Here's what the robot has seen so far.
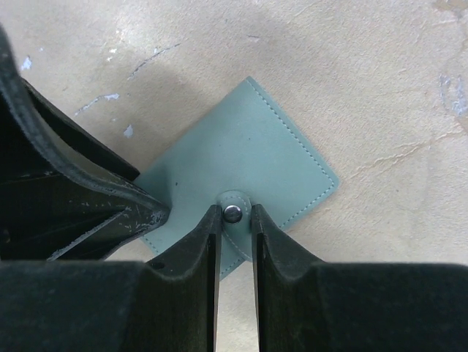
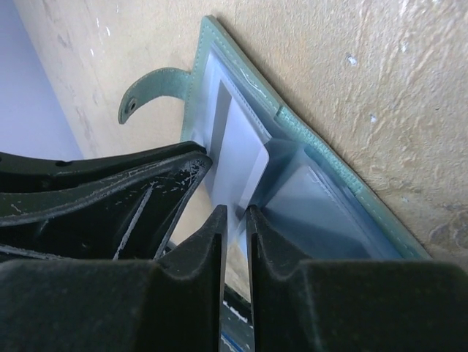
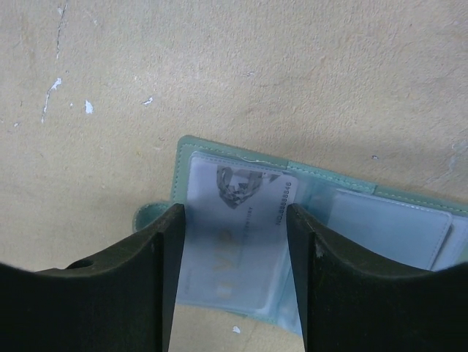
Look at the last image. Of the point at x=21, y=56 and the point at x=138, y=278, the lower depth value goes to the point at x=138, y=278.
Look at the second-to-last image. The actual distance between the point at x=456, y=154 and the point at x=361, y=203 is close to 3.5 cm.
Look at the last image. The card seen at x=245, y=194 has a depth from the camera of 14.8 cm.
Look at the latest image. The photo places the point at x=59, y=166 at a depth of 17.5 cm.
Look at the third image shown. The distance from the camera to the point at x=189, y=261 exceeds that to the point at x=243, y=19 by 3.7 cm.
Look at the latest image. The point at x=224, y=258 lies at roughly 16.3 cm from the camera.
